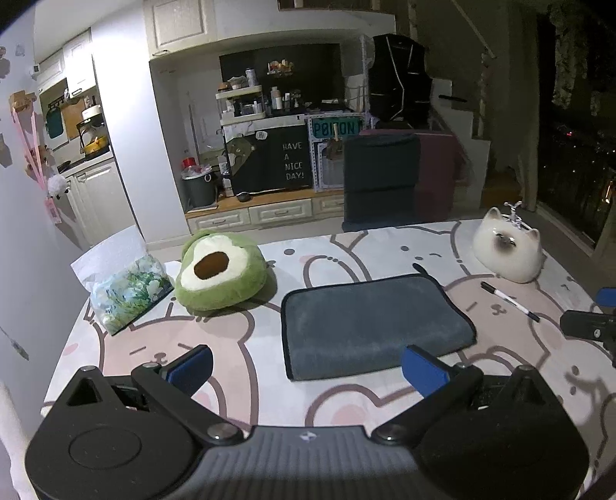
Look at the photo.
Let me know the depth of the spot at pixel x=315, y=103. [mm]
1978 mm

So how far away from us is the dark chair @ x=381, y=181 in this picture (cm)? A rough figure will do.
122 cm

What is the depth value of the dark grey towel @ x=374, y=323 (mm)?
441 mm

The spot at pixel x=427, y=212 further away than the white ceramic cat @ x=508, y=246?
Yes

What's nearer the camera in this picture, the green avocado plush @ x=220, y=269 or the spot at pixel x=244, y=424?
The spot at pixel x=244, y=424

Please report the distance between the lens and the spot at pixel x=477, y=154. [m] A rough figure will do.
1.97 m

